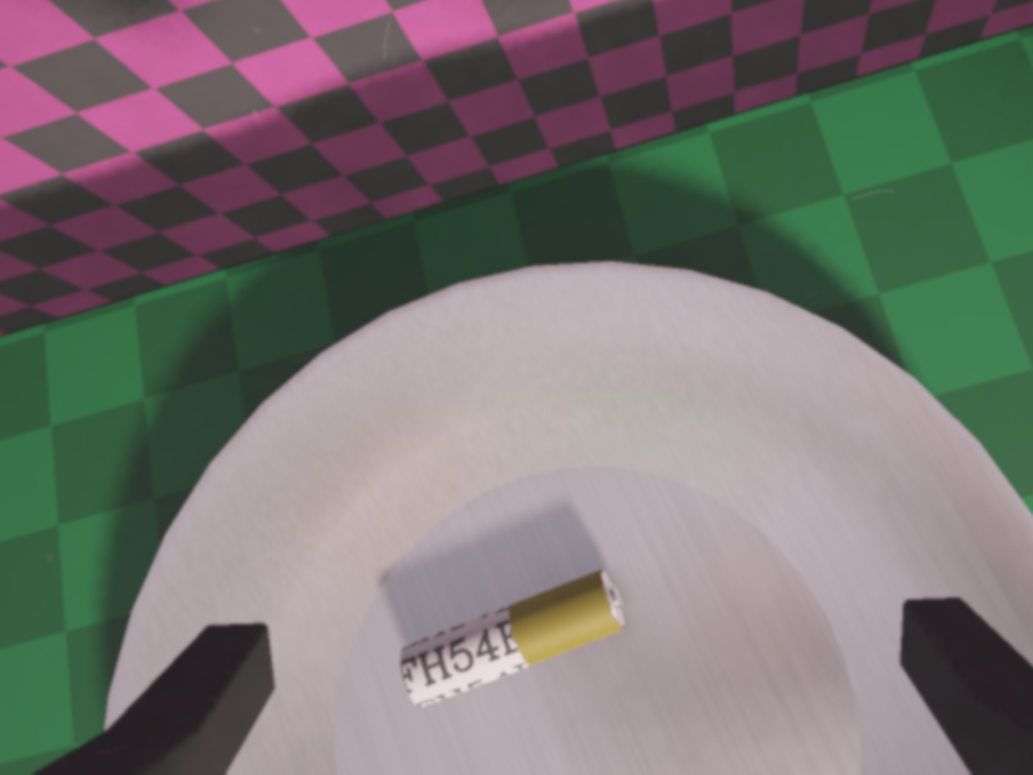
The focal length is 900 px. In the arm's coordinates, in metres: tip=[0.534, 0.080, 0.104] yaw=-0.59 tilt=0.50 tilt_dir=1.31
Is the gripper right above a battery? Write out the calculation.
Battery: pixel (510, 637)
Spot straight below the gripper: (663, 618)
Offset right in the picture ≈ -0.034 m
Offset up in the picture ≈ -0.003 m
Picture right, in the arm's axes = (cos(yaw), sin(yaw)) = (cos(-0.59), sin(-0.59)) = (0.831, -0.556)
Picture up, in the arm's axes = (-sin(yaw), cos(yaw)) = (0.556, 0.831)
Move = offset right × picture right + offset up × picture up = -0.034 × (0.831, -0.556) + (-0.003) × (0.556, 0.831) = (-0.030, 0.016) m
New position = tip + move = (0.534, 0.080) + (-0.030, 0.016) = (0.504, 0.096) m
Distance to move = √((-0.030)² + 0.016²) = 0.034 m
Lined up (within 0.02 m)? 0.034 ≥ 0.02, so no
